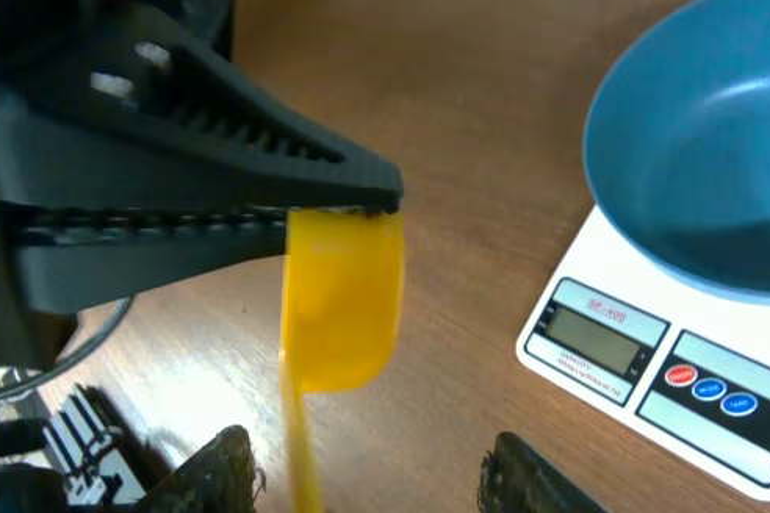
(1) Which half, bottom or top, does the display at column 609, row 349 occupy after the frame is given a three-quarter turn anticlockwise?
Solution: Bottom
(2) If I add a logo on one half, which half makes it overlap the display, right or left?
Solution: Right
